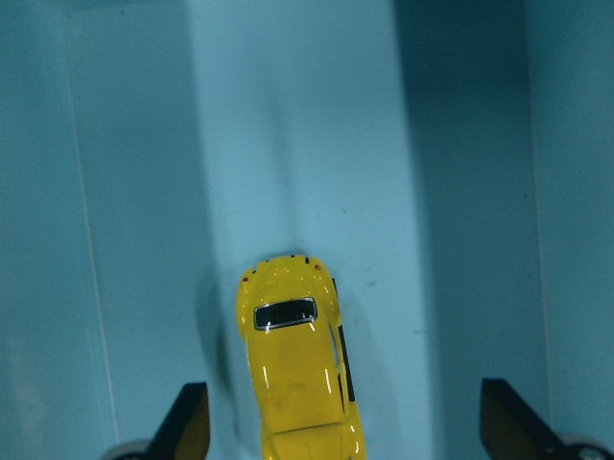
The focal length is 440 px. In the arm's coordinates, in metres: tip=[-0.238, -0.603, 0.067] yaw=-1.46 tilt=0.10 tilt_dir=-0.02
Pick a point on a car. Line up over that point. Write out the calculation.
Car: pixel (289, 313)
Where the gripper would land: (337, 369)
Gap right in the picture: about -0.019 m
Gap up in the picture: about 0.024 m
Picture right, in the arm's axes = (cos(yaw), sin(yaw)) = (cos(-1.46), sin(-1.46)) = (0.111, -0.994)
Picture up, in the arm's axes = (-sin(yaw), cos(yaw)) = (0.994, 0.111)
Move = gap right * picture right + gap up * picture up = -0.019 * (0.111, -0.994) + 0.024 * (0.994, 0.111) = (0.022, 0.022) m
Goal = tip + move = (-0.238, -0.603) + (0.022, 0.022) = (-0.216, -0.581) m
Distance to move = sqrt(0.022^2 + 0.022^2) = 0.031 m
Lined up already (within 0.02 m)? 0.031 >= 0.02, so no
